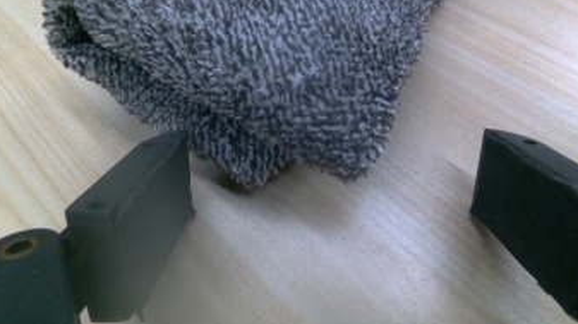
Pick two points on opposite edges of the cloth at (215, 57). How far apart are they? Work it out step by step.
Real span ≈ 8.8 cm
Edge pixels: (57, 57), (415, 57)
Span in pixels = 415 - 57 = 358 px
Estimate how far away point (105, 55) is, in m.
0.09
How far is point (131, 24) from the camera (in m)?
0.08
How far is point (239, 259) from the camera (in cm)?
9.6
